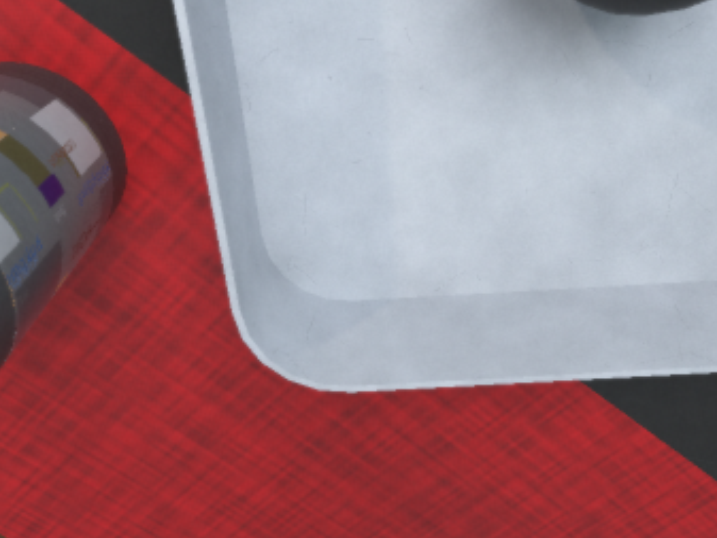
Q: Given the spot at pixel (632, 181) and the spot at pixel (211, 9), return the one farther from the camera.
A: the spot at pixel (632, 181)
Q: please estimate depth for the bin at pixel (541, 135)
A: 218 mm
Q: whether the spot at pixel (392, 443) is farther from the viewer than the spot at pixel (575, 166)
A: yes
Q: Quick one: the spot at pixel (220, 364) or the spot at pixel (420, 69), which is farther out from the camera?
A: the spot at pixel (220, 364)
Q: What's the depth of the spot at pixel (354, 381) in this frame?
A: 209 mm
